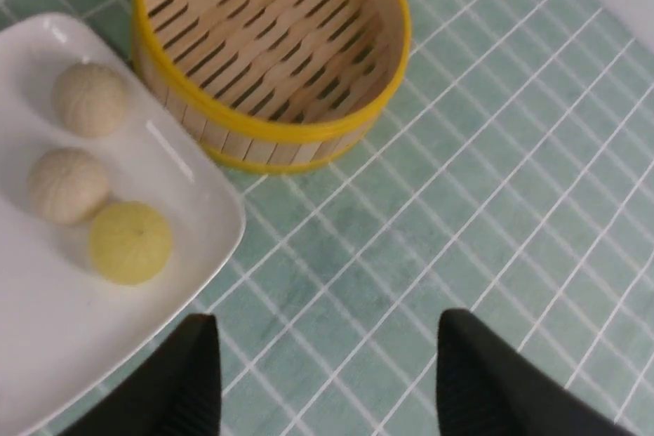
The yellow bun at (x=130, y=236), as compared with the basket at (x=271, y=17), is found further to the left in the image.
In image terms, the vertical direction the basket at (x=271, y=17) must move to reach the yellow bun is down.
